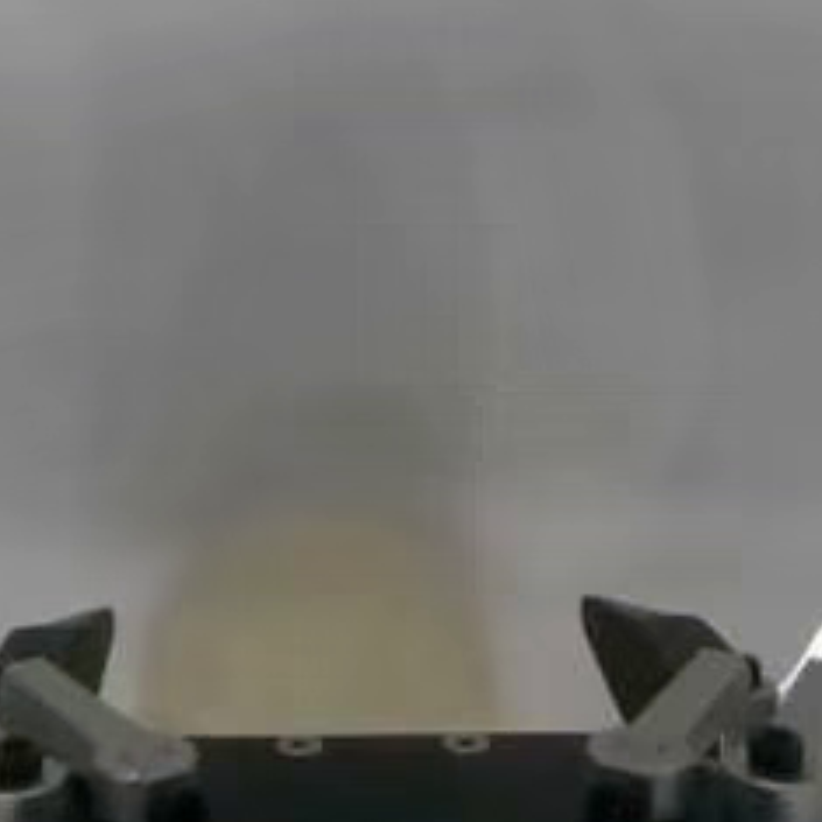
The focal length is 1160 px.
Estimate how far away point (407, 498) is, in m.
0.27
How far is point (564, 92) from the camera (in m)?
0.27
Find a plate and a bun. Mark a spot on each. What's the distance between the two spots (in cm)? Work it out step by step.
Plate: at (229, 229), depth ≈ 26.0 cm
Bun: at (327, 620), depth ≈ 26.7 cm
Offset in the image plane ≈ 9.2 cm
Depth offset = 26.7 − 26.0 = 0.7 cm
Straight-line distance = √(offset in the image plane² + depth offset²) = √(9.2² + 0.7²) = 9.2 cm
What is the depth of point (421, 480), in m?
0.27
